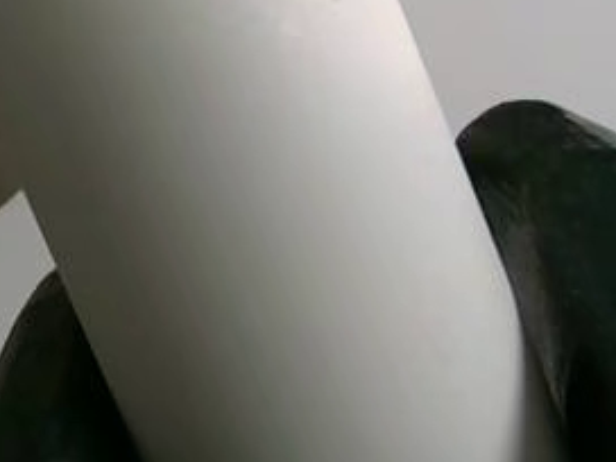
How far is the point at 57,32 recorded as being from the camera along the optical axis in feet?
0.193

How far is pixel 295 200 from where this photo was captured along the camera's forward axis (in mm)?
60

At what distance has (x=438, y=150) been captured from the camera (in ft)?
0.218

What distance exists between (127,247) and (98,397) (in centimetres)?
1.2

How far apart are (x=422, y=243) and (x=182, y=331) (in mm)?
17

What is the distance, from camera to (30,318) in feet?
0.232

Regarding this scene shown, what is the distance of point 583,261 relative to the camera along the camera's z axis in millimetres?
63

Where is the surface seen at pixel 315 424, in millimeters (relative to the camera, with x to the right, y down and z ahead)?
(0, 13, 62)

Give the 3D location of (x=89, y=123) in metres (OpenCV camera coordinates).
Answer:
(-0.015, -0.007, 0.060)

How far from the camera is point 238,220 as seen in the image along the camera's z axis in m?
0.060

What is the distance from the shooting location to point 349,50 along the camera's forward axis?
6.3cm

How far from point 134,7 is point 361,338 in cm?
2.6

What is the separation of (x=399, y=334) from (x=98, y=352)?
0.021m

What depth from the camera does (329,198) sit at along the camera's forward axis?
2.40 inches

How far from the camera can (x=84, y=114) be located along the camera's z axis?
0.196ft

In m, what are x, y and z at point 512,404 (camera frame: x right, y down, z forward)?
(0.014, 0.012, 0.066)

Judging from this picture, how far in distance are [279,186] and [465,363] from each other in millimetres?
18
